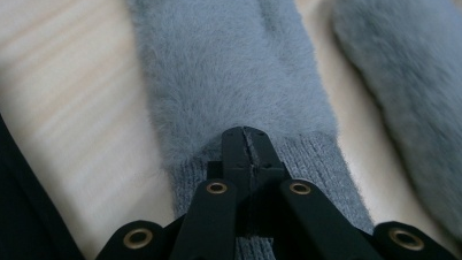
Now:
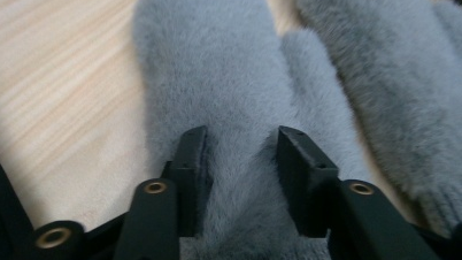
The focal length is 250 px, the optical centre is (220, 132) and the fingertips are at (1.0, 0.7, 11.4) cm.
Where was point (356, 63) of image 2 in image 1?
[403, 100]
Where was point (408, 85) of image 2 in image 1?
[461, 129]
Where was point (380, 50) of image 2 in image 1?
[431, 89]
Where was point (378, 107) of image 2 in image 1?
[425, 146]
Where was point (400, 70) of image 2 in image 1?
[452, 113]
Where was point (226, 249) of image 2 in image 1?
out of view
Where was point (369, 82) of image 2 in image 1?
[417, 120]
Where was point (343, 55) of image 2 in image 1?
[388, 90]
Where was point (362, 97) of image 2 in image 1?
[407, 132]
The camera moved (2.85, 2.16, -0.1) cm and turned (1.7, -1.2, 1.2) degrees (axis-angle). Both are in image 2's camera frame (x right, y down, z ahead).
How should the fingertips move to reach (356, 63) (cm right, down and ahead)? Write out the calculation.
Same point in image 1: (403, 100)
Lens distortion: small
With the camera's turn undone = (403, 100) rotated by (-1.7, 1.2, -1.2) degrees = (410, 103)
Shift in x = 410 - 356 = 54 px
Pixels from centre = 410 - 220 = 190 px
Depth = (focal length * move right - pixels from centre * move ahead) / shift = (250 * 2.85 - 190 * (-0.1)) / 54 = (712.5 - (-19)) / 54 = 731.5 / 54 = 13.5 cm
Right of the camera = (x - centre x) * depth / focal length = (356 - 220) * 13.5 / 250 = 7.3 cm
Down from the camera = (y - centre y) * depth / focal length = (63 - 132) * 13.5 / 250 = -3.7 cm
From the fingertips = (right, down, depth) - fingertips = (7.3, -3.7, 13.5) - (1.0, 0.7, 11.4) = (6.3, -4.4, 2.1) cm
Between the fingers? no
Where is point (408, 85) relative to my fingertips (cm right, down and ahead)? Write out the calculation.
Same point in image 1: (461, 129)
Lens distortion: small
With the camera's turn undone = (461, 129) rotated by (-1.7, 1.2, -1.2) degrees = (471, 131)
Shift in x = 471 - 408 = 63 px
Pixels from centre = 471 - 220 = 251 px
Depth = (focal length * move right - pixels from centre * move ahead) / shift = (250 * 2.85 - 251 * (-0.1)) / 63 = (712.5 - (-25.1)) / 63 = 737.6 / 63 = 11.7 cm
Right of the camera = (x - centre x) * depth / focal length = (408 - 220) * 11.7 / 250 = 8.8 cm
Down from the camera = (y - centre y) * depth / focal length = (85 - 132) * 11.7 / 250 = -2.2 cm
From the fingertips = (right, down, depth) - fingertips = (8.8, -2.2, 11.7) - (1.0, 0.7, 11.4) = (7.8, -2.9, 0.3) cm
Between the fingers? no
